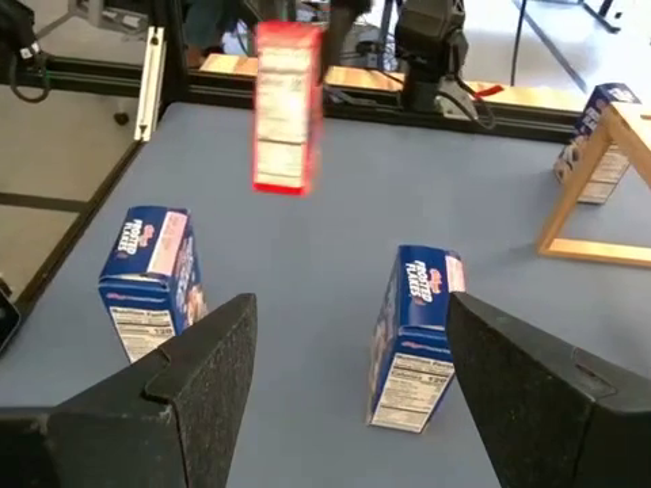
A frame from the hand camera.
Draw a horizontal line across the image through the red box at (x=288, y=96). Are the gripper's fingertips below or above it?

below

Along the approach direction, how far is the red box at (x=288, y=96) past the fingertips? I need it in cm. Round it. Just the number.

23

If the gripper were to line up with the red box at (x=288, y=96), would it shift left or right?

left

